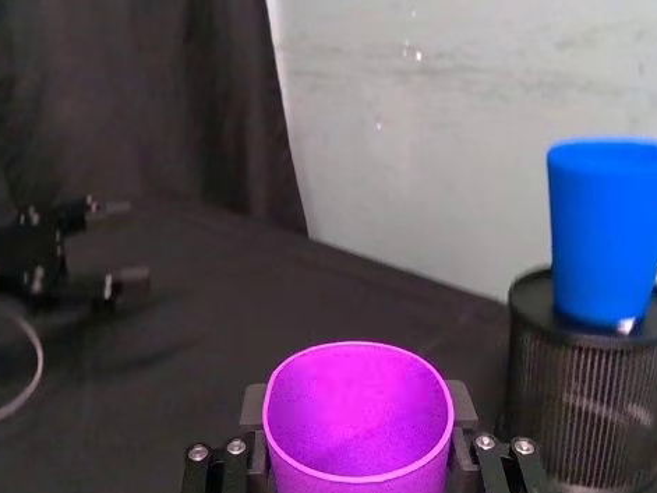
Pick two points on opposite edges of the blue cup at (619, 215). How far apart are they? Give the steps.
Actual span ~ 9.7 cm
Opposite edges: (619, 140), (619, 326)
Apparent span = 326 - 140 = 186 px
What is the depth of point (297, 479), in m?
0.130
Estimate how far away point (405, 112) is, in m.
0.852
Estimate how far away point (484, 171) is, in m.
0.775
